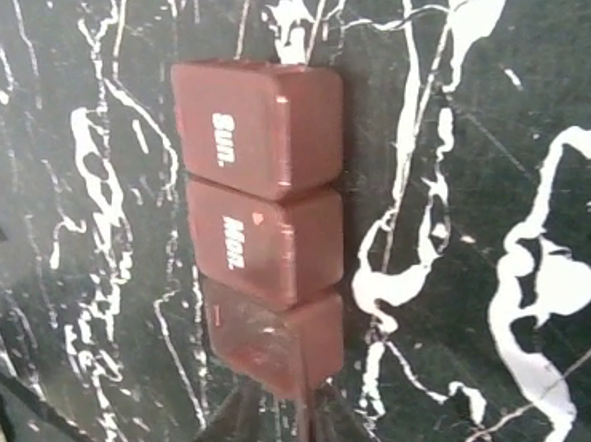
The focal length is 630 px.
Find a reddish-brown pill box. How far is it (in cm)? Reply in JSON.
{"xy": [261, 125], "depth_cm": 13.7}
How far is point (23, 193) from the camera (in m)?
0.286
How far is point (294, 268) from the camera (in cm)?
15.1
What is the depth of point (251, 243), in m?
0.155
